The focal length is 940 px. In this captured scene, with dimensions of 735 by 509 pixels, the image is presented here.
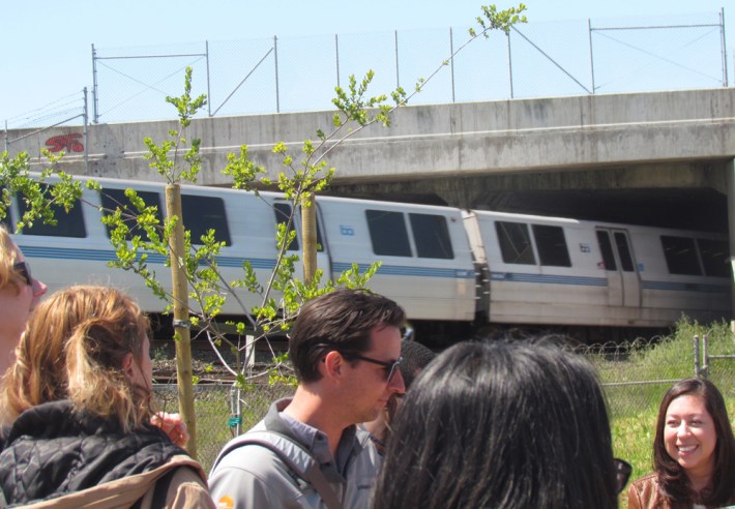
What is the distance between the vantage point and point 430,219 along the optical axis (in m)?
17.6

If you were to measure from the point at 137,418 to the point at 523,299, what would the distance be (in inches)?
665

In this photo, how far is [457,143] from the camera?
20.0 meters

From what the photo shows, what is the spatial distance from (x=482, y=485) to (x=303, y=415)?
1.40m

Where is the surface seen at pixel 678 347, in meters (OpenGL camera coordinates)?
(4.94, -1.47, -14.88)

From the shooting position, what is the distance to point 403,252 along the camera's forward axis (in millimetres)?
17109

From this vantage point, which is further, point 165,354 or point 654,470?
point 165,354

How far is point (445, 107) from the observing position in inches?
790

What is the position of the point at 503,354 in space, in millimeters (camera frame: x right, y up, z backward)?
(258, -189, -1776)

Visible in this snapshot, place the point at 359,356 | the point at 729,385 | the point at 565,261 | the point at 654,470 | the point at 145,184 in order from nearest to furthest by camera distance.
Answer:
1. the point at 359,356
2. the point at 654,470
3. the point at 729,385
4. the point at 145,184
5. the point at 565,261

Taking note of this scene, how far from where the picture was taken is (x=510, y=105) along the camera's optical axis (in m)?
20.0

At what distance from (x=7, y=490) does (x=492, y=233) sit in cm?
1657

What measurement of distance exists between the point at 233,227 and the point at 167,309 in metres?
10.2

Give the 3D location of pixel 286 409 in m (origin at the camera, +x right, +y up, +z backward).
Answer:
(-0.27, -0.51, -3.08)

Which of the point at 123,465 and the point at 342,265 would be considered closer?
the point at 123,465

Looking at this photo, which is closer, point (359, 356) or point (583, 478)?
point (583, 478)

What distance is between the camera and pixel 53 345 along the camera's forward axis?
8.06ft

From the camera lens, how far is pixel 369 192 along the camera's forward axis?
71.7ft

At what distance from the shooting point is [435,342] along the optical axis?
62.3 feet

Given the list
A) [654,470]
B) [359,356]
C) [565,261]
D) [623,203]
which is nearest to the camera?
[359,356]

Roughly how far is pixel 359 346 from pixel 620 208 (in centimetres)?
2438

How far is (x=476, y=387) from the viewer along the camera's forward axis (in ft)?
5.64

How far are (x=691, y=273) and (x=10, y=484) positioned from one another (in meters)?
21.7
